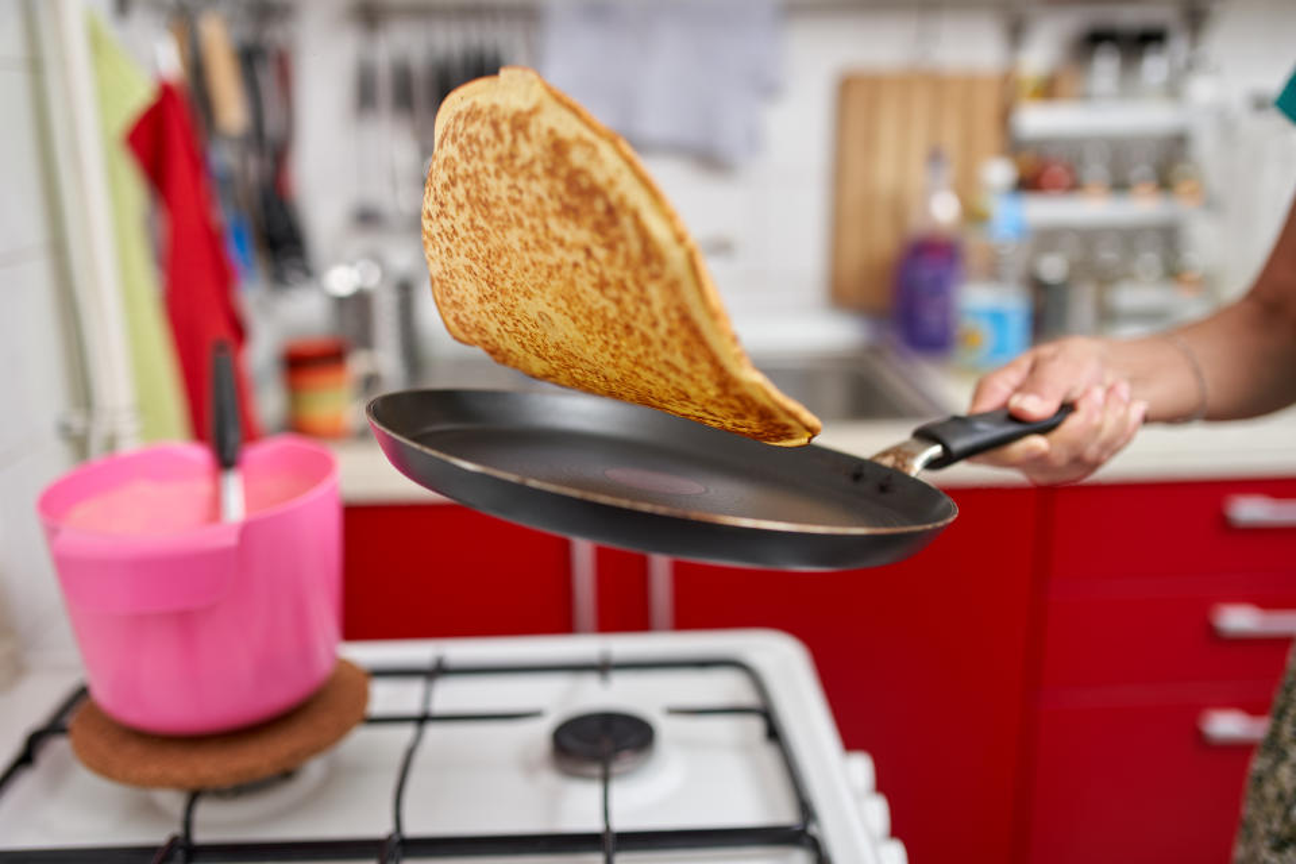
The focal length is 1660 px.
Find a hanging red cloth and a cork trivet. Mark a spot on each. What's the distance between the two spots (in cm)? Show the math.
Hanging red cloth: at (192, 255), depth ≈ 146.2 cm
Cork trivet: at (222, 747), depth ≈ 95.5 cm
Difference across the image ≈ 37.0 cm
Depth difference = 146.2 - 95.5 = 50.7 cm
Straight-line distance = √(difference across the image² + depth difference²) = √(37.0² + 50.7²) = 62.8 cm
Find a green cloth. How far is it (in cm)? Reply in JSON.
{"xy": [137, 242], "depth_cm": 146.7}
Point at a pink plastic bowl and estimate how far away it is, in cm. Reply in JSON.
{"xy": [204, 587], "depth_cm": 91.1}
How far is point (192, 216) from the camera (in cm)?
146.0
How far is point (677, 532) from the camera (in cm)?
75.8
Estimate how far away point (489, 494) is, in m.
0.779
